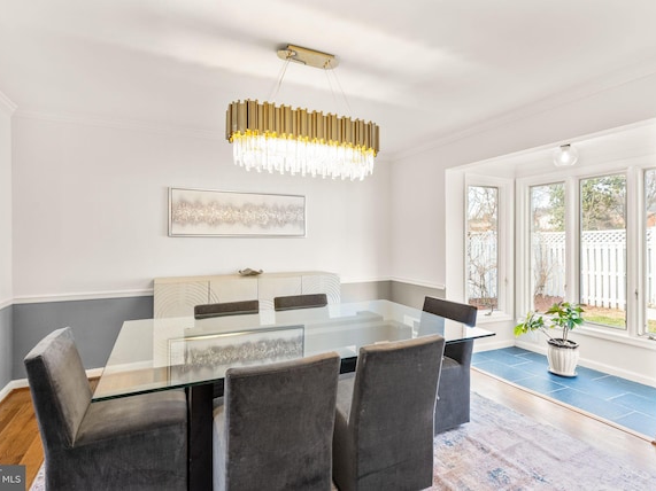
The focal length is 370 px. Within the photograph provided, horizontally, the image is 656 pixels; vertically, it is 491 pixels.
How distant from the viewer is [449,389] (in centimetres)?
254

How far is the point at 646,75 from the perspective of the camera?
2.52 metres

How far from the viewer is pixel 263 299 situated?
369 centimetres

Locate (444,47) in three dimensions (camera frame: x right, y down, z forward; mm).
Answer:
(700, -1201, 2260)

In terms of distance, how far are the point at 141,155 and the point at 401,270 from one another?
3.30 meters

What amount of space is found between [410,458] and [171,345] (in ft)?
4.58

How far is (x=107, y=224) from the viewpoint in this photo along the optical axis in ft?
11.4

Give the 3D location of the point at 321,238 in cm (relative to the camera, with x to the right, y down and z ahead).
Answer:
(-9, -9, 450)

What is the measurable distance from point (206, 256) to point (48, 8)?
2.44 meters

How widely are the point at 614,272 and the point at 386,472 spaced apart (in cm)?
345

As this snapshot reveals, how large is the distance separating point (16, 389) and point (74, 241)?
1384 mm

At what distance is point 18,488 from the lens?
6.37ft

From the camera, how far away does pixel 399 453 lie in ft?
5.76

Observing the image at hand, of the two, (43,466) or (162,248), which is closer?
(43,466)

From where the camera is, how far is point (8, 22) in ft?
6.26

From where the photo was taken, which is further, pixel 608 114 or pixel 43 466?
pixel 608 114

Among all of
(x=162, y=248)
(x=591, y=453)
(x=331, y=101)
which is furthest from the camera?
(x=162, y=248)

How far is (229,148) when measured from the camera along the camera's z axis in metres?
4.01

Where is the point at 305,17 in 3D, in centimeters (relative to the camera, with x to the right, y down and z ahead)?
(-12, -119, 192)

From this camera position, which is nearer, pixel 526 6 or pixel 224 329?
pixel 526 6

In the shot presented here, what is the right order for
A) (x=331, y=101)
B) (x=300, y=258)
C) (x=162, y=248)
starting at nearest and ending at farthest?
(x=331, y=101) < (x=162, y=248) < (x=300, y=258)

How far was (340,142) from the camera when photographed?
234 centimetres

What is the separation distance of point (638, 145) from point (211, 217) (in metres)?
4.21
